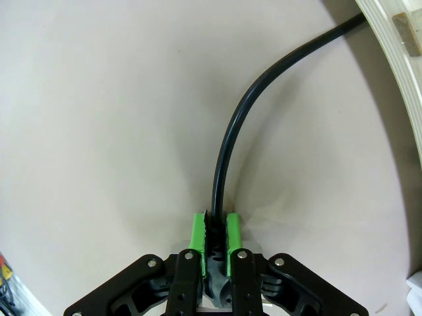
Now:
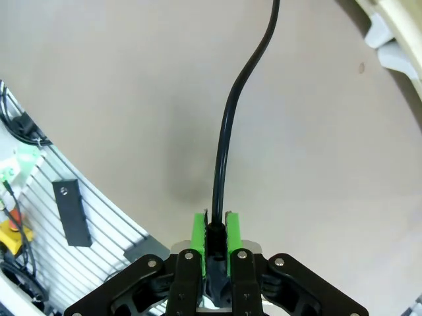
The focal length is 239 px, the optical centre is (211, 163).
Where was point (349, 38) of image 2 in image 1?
[388, 284]
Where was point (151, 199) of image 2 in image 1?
out of view
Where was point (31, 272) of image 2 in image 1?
[8, 300]
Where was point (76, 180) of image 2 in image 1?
hidden
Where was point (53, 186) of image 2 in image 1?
hidden
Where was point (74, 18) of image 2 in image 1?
[24, 164]
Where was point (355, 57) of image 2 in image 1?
[380, 301]
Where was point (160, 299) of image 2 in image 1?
on the gripper
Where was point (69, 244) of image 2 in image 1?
hidden
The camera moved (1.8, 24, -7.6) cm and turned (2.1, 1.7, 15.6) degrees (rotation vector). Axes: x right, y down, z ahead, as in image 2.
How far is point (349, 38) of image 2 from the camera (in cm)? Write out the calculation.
In image 1: (388, 284)
Lens distortion: too large to triangulate
Depth ≈ 24.6 cm
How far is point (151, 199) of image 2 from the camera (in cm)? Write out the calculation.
In image 1: out of view, so can't triangulate
Depth ≈ 28.7 cm
